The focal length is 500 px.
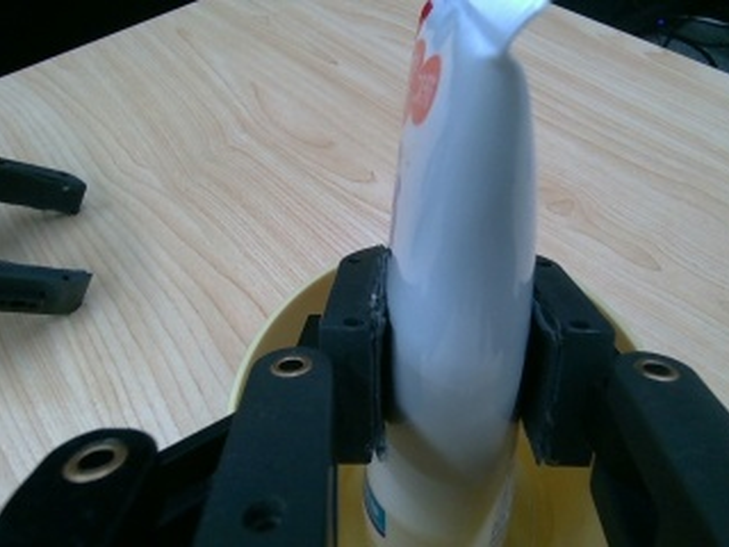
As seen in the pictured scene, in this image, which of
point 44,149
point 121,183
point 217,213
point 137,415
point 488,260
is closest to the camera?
point 488,260

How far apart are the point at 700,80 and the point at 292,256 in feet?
0.944

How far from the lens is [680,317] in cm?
20.9

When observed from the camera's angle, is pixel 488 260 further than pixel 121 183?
No

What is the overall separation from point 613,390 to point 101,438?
6.8 centimetres

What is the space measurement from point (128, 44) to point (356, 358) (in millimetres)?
430

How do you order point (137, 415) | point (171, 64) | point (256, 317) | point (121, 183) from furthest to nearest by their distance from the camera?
point (171, 64)
point (121, 183)
point (256, 317)
point (137, 415)

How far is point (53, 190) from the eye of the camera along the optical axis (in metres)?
0.278

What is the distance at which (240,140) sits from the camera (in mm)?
318

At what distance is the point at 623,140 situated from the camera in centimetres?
28.2

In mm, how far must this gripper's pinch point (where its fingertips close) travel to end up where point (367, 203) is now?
168

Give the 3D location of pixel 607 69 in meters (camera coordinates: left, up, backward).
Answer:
(-0.167, 0.140, -0.326)

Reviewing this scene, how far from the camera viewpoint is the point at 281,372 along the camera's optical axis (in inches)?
2.84

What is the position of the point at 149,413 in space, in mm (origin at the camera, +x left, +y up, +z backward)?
(89, -59, -214)

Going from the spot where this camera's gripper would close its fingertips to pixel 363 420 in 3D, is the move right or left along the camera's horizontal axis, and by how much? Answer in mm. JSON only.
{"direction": "left", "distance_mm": 18}

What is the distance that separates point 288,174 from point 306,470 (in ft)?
0.838

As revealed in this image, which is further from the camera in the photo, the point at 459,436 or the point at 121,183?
the point at 121,183

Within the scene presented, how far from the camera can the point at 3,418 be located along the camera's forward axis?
0.723 ft

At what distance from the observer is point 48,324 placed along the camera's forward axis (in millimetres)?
248

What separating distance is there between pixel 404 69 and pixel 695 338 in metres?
0.254

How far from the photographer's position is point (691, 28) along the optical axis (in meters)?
1.474

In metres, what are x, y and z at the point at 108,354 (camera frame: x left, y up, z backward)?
(0.115, -0.037, -0.234)

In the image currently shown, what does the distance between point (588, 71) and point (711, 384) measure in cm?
22.9

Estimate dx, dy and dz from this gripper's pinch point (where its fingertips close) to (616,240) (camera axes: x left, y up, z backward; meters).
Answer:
(-0.108, 0.023, -0.127)

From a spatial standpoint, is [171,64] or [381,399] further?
[171,64]

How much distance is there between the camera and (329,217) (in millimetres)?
269

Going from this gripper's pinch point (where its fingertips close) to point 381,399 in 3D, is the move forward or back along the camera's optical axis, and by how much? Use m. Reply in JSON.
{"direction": "back", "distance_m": 0.030}
